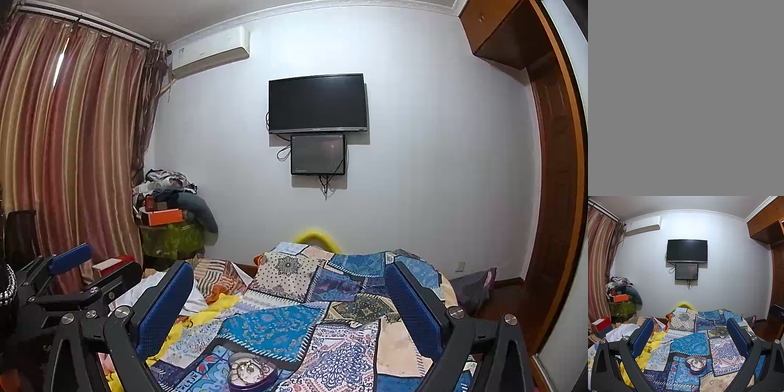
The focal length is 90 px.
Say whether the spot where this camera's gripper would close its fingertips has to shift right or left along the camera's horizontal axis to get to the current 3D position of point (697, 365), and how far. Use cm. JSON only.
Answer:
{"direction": "right", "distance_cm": 4.0}

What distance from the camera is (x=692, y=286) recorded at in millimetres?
1684

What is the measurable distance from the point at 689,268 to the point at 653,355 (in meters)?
1.42

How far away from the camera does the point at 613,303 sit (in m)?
1.26

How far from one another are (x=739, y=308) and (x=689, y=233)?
1851 millimetres

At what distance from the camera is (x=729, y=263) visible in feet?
5.21

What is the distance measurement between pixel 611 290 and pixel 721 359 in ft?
6.04

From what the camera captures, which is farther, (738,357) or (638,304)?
(638,304)

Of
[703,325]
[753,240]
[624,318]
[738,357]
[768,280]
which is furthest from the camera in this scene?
[768,280]

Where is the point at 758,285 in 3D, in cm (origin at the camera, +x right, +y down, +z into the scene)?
(162.6, -19.0, 161.8)

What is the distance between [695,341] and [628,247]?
220.2cm

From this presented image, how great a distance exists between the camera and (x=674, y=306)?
5.749ft

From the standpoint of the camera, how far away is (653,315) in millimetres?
1794

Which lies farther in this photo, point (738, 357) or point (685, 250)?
point (685, 250)

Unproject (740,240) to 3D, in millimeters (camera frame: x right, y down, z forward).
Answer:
(1163, -1159, 1492)

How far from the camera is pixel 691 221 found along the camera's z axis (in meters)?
1.48

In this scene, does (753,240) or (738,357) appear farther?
(753,240)

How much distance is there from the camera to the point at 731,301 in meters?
1.70

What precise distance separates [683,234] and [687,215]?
553 millimetres

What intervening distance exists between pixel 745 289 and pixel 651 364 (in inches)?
77.69

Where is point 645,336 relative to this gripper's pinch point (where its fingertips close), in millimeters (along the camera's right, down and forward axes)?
(-53, 15, -40)

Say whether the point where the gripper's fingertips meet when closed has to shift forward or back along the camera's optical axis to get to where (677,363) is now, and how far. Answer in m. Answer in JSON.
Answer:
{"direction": "forward", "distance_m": 0.206}

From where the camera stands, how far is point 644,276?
1.69 meters

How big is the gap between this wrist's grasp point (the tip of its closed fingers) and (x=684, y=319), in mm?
733

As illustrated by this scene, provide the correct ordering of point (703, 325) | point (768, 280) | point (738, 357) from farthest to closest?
point (768, 280), point (703, 325), point (738, 357)

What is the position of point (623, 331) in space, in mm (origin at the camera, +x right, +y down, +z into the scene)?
(-613, 368, 702)

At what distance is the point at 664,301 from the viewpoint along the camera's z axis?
68.72 inches
